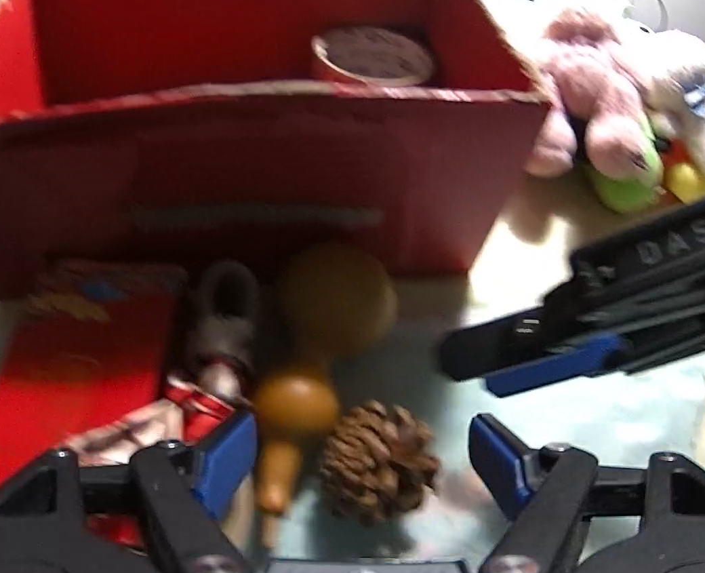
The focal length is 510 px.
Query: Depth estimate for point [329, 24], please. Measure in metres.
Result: 0.332 metres
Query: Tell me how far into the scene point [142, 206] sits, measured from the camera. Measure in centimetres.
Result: 20.9 centimetres
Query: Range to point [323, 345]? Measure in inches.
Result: 8.8 inches
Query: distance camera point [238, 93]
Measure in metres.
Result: 0.169 metres
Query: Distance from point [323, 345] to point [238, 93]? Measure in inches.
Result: 4.5 inches
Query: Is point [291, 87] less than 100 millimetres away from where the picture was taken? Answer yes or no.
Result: no
